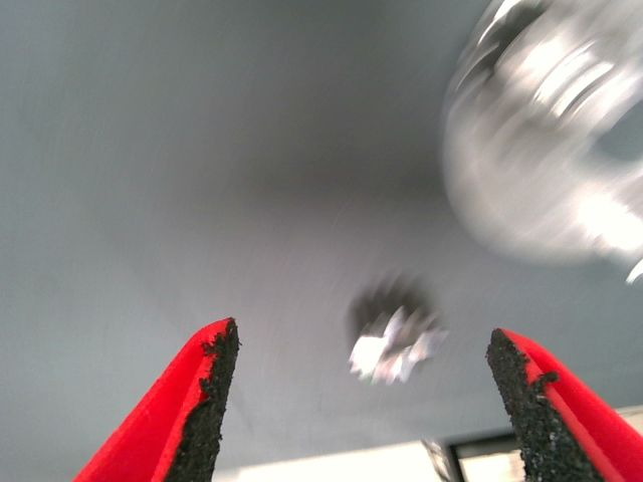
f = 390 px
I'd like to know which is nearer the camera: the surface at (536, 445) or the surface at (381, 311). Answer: The surface at (536, 445)
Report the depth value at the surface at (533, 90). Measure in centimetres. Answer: 12.7 cm
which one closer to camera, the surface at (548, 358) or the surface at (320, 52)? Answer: The surface at (548, 358)
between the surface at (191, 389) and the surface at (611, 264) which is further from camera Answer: The surface at (611, 264)
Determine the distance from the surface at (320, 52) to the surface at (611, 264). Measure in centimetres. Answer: 16.5 cm
